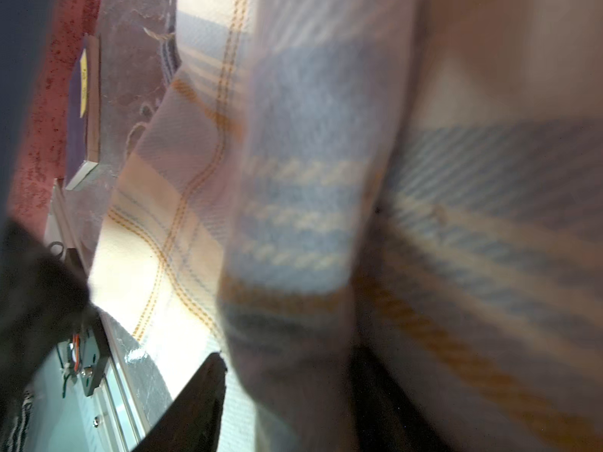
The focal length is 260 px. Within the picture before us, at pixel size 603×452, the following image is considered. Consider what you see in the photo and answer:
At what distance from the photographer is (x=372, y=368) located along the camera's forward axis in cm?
8.4

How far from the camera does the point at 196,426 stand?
0.067 m

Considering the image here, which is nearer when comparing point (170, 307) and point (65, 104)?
point (170, 307)

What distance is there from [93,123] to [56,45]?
8.10 inches

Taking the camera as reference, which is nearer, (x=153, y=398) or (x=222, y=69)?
(x=222, y=69)

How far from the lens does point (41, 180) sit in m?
0.468

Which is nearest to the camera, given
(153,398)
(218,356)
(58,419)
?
(218,356)

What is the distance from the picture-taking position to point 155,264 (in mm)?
173

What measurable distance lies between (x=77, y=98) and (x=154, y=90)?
25.7 centimetres

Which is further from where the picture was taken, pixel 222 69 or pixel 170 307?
pixel 170 307

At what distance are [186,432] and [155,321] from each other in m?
0.138

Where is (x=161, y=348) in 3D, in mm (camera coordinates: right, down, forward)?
(-98, 80, 174)

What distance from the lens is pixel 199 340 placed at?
15.1 centimetres

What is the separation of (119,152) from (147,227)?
18.8 cm

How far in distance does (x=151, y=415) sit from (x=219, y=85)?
0.854 feet

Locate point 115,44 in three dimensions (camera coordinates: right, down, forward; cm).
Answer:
(-24.9, -22.6, 32.3)

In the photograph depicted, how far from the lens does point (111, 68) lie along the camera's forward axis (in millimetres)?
329

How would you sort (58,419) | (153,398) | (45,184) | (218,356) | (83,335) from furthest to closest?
(45,184) → (58,419) → (83,335) → (153,398) → (218,356)

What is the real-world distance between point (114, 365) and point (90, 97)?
337 millimetres

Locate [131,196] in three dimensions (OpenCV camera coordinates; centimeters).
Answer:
(-12.6, -2.0, 18.1)

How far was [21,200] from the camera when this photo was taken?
0.462 metres

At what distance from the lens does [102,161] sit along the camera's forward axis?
1.088 ft

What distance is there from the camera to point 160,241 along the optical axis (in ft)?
0.558
